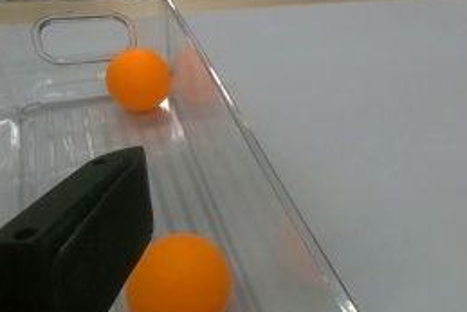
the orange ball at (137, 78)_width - 1.4 inches
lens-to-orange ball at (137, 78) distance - 9.1 inches
